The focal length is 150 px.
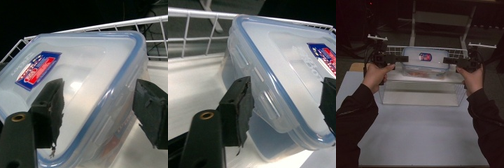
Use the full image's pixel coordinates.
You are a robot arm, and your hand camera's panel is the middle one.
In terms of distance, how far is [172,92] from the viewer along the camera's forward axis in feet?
1.12

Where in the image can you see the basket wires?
(188, 28)

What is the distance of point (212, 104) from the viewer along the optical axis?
361 millimetres

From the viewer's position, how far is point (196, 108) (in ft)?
1.12

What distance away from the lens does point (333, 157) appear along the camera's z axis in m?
0.42

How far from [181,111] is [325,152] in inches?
15.59

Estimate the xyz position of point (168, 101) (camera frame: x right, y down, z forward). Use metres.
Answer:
(-0.164, 0.036, 0.327)

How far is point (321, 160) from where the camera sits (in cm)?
39.6

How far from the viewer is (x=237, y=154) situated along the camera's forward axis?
29.9cm

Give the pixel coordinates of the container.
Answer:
(289, 66)

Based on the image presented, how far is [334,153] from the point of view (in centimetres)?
42.8

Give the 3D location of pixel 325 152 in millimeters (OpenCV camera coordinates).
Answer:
(213, 202, 417)

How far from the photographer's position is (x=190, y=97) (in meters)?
0.35
